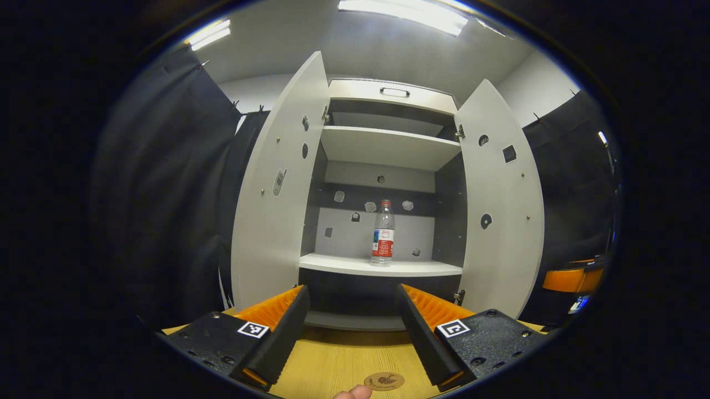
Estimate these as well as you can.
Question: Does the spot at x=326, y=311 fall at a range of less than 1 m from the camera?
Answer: yes

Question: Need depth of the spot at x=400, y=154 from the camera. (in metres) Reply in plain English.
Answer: The depth of the spot at x=400, y=154 is 0.64 m.

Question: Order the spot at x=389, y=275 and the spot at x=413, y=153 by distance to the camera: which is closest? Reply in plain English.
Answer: Depth-wise, of the spot at x=389, y=275 and the spot at x=413, y=153, the nearer is the spot at x=389, y=275.

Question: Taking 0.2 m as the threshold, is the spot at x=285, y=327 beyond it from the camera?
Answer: no

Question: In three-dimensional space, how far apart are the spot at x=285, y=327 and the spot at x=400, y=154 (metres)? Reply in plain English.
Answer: The real-world distance between the spot at x=285, y=327 and the spot at x=400, y=154 is approximately 0.67 m.

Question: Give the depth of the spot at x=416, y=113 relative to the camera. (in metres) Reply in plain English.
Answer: The spot at x=416, y=113 is at a depth of 0.58 m.

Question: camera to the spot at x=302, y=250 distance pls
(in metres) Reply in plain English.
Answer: In this image, the depth of the spot at x=302, y=250 is roughly 0.50 m.

